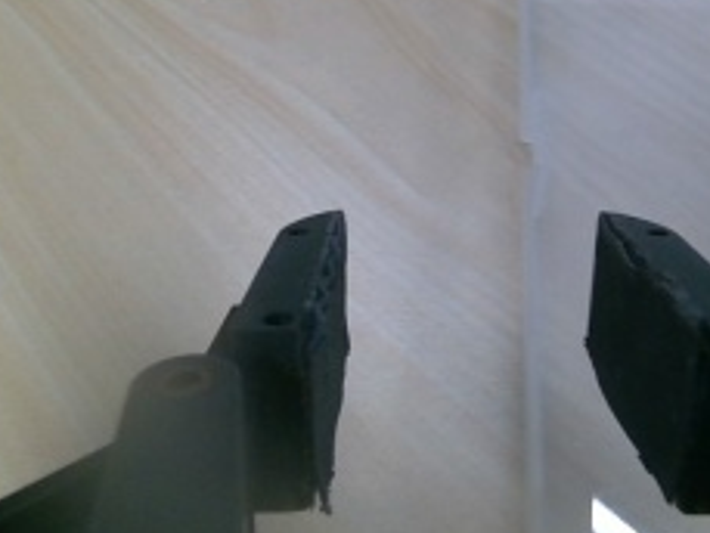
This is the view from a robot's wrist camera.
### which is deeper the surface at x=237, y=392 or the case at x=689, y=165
The case at x=689, y=165.

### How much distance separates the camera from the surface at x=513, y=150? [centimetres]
16.3 centimetres.

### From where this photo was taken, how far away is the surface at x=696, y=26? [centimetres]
17.6 centimetres.

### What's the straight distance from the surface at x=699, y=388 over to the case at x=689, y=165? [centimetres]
10.3 centimetres.

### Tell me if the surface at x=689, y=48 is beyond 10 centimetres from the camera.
Yes.

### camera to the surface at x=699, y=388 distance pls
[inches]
2.8 inches.

